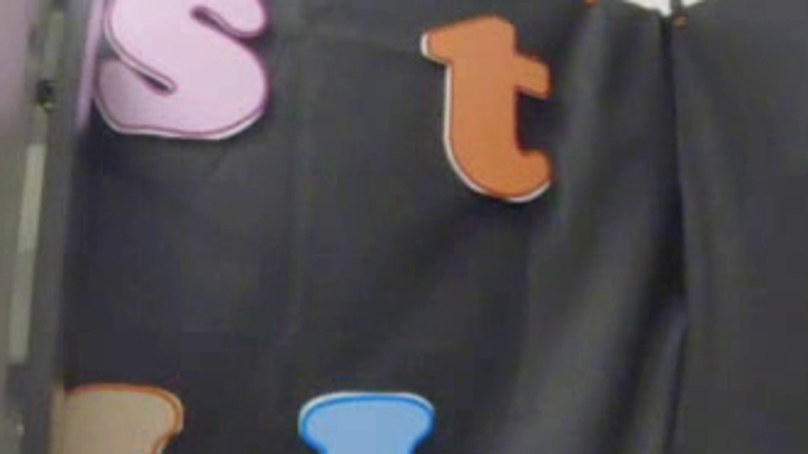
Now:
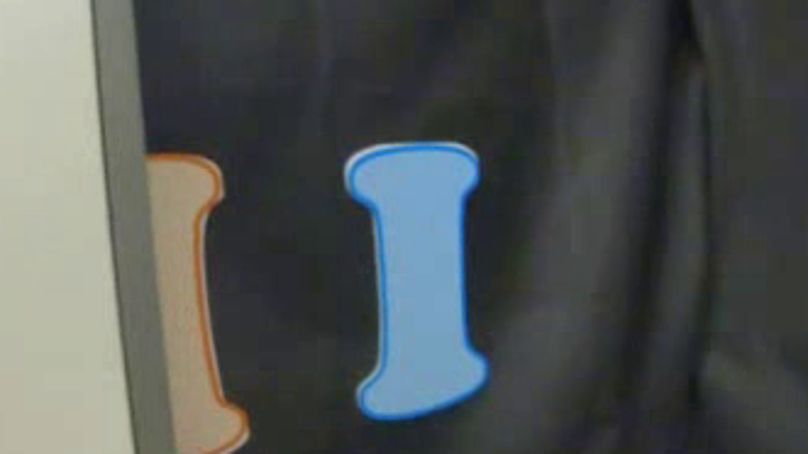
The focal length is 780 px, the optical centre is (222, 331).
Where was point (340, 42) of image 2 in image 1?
[316, 283]
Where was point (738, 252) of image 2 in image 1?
out of view
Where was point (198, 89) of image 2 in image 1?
[173, 325]
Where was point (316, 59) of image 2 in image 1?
[290, 298]
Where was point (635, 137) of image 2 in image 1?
[600, 387]
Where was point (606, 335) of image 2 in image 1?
out of view
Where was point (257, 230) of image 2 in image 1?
out of view
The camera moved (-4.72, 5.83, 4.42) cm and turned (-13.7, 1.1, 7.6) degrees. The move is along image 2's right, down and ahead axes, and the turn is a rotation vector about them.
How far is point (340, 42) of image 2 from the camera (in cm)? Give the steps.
Same point in image 1: (316, 283)
Lens distortion: too large to triangulate
Estimated depth ≈ 62.6 cm
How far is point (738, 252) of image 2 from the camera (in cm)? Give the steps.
Same point in image 1: out of view, so can't triangulate
Estimated depth ≈ 67.1 cm
